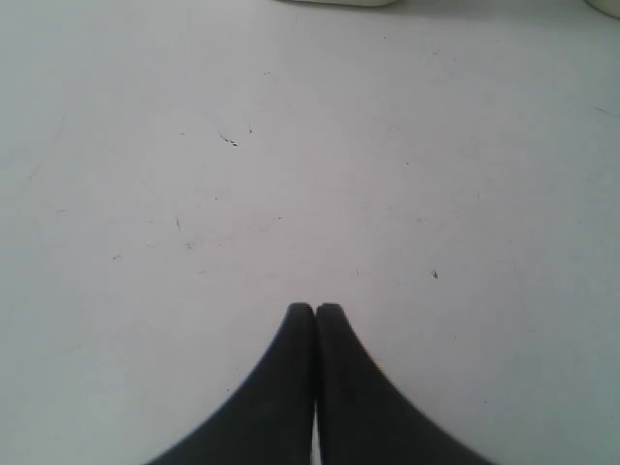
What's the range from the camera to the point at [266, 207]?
27 centimetres
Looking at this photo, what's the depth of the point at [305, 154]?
30 centimetres
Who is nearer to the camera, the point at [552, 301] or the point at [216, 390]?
The point at [216, 390]
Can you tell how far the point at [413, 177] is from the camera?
29 centimetres
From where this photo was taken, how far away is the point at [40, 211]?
26 centimetres
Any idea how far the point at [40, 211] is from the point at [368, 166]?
19 centimetres
